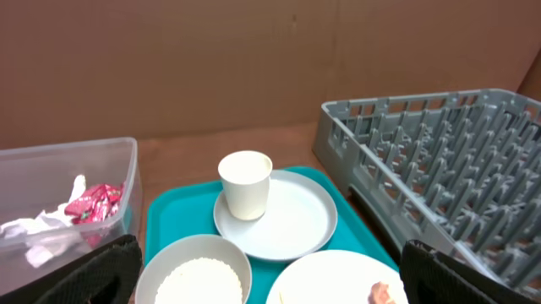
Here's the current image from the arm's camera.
From this vantage point, how far off is the white cup? -> 41.5cm
how long the white cup in real life -> 10.3cm
Would you mind estimating how wide the white cup is? -> 6.4cm
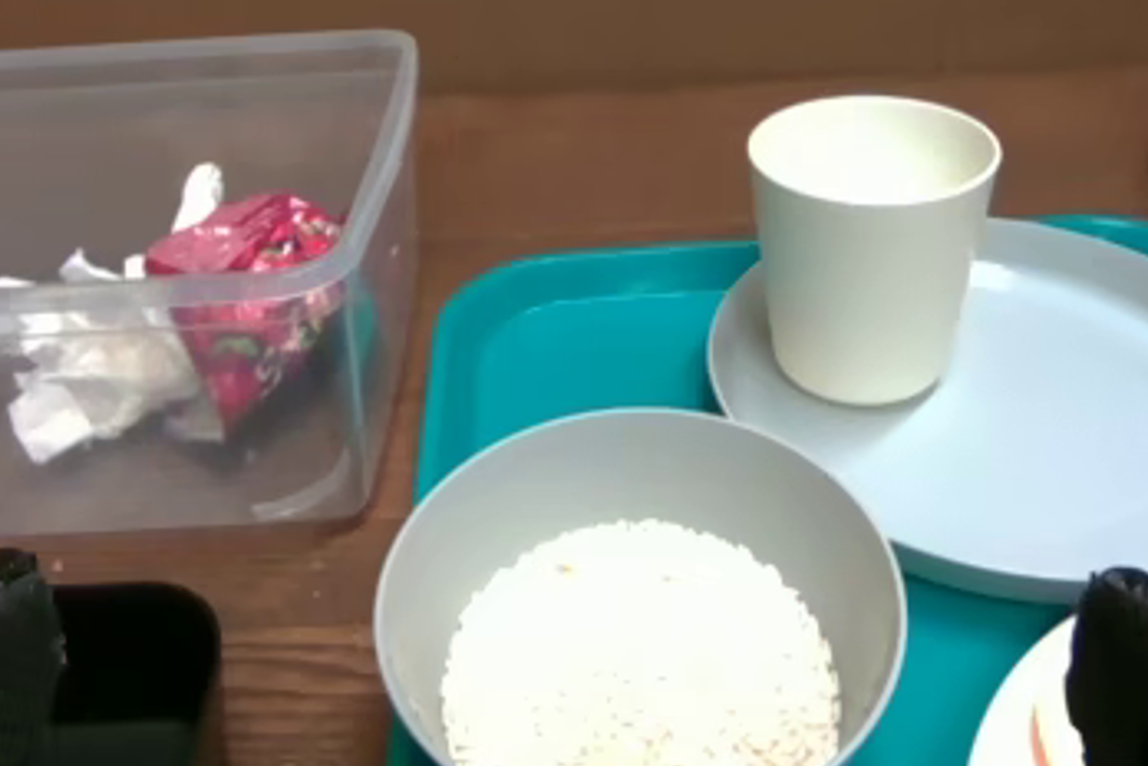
From this vantage point, how far off is the white cup? -> 36.0cm
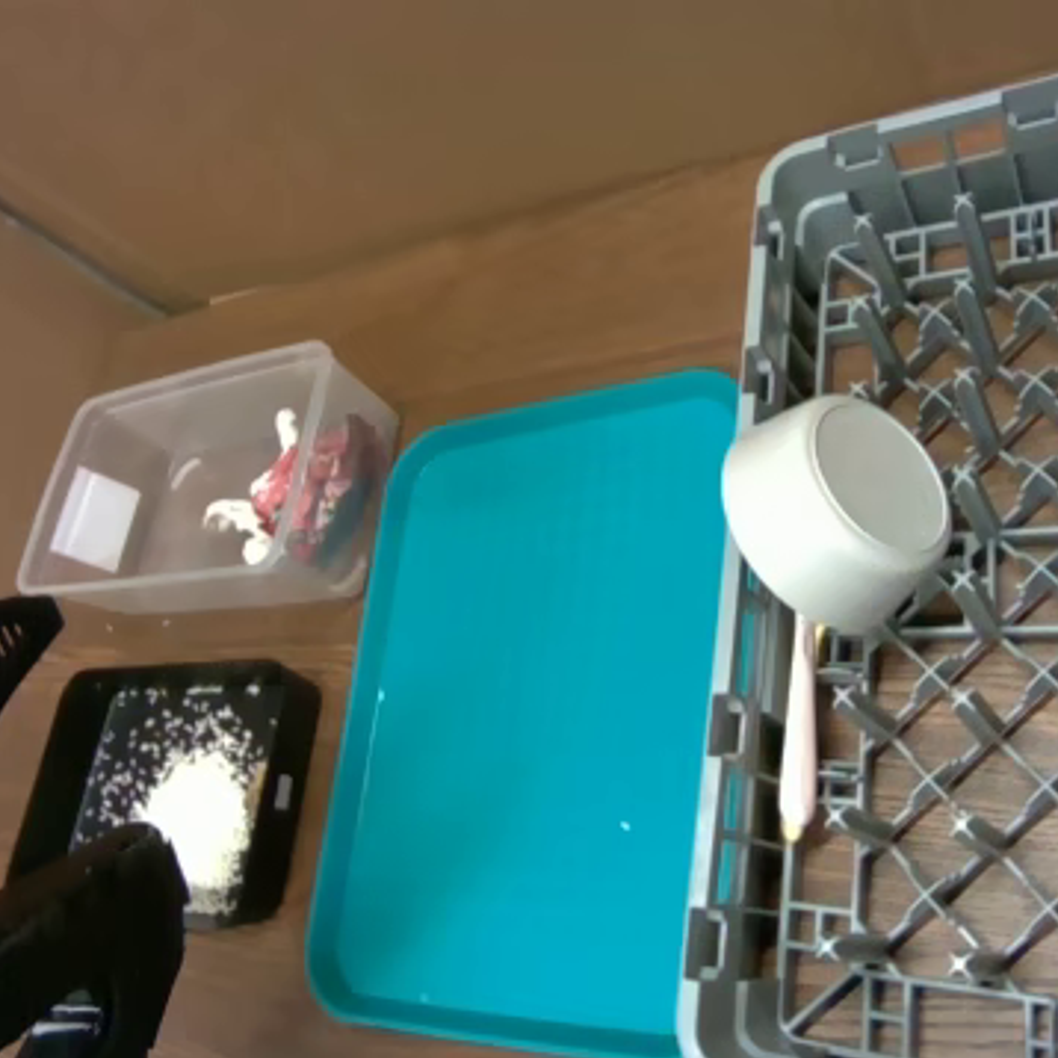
From this vantage point, how far off is the white cup at (834, 500)? -> 42.9cm
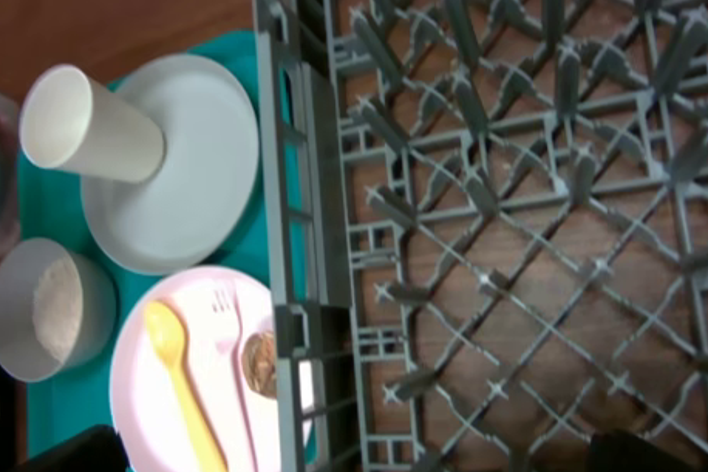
From this vantage point, how far off is the white cup at (90, 135)? -> 35.9cm
